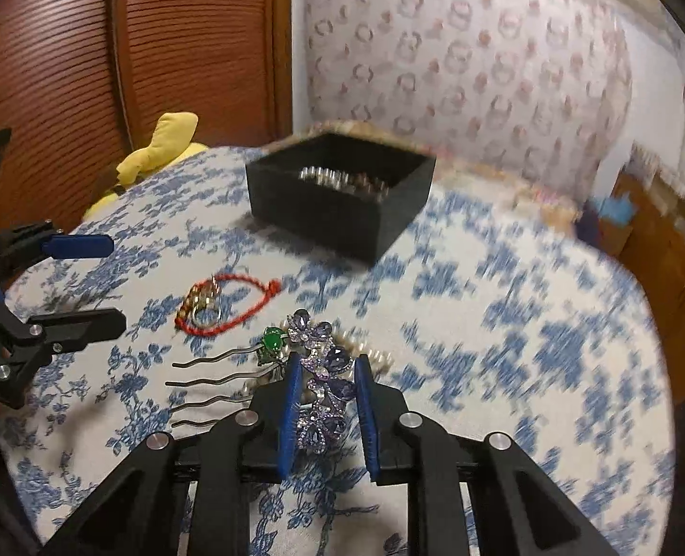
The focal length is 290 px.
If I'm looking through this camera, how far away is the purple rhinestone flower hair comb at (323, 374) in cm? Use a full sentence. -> The camera sees the purple rhinestone flower hair comb at (323, 374) at a depth of 12.0 centimeters.
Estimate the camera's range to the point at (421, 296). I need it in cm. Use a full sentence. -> The estimated depth of the point at (421, 296) from the camera is 20.1 centimeters.
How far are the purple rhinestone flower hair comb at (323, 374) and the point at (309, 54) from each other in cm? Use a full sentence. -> The straight-line distance between the purple rhinestone flower hair comb at (323, 374) and the point at (309, 54) is 240.2 centimeters.
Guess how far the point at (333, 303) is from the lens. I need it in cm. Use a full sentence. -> Relative to the camera, the point at (333, 303) sits at a depth of 19.3 centimeters.
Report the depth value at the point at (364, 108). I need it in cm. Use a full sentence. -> Along the camera's viewing axis, the point at (364, 108) is 190.0 centimeters out.
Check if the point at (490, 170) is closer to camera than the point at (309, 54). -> yes
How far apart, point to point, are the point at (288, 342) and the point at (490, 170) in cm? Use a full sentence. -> Measured in 3D, the distance from the point at (288, 342) to the point at (490, 170) is 134.6 centimeters.
